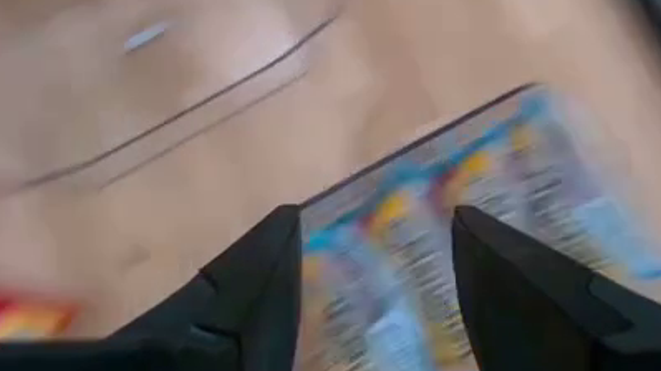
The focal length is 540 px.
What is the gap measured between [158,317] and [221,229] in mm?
360

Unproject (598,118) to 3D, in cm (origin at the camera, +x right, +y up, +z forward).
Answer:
(22.5, 5.6, 44.7)

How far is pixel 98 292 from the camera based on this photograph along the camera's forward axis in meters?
0.41

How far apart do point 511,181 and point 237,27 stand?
9.80 inches

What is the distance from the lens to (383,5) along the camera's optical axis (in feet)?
1.47

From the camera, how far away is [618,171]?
44.3 centimetres

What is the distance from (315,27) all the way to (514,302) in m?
0.39

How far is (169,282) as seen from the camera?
412 mm

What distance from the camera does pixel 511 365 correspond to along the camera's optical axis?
3.29 inches

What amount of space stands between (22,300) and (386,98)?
0.31m

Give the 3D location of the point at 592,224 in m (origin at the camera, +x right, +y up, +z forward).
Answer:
(0.184, -0.027, 0.379)

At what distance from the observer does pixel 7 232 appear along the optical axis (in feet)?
1.35

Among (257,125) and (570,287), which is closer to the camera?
(570,287)

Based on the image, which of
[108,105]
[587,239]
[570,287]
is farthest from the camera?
[108,105]

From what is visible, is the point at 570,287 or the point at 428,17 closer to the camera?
the point at 570,287

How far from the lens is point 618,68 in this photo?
0.45 meters

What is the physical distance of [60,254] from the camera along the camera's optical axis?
41.0 cm
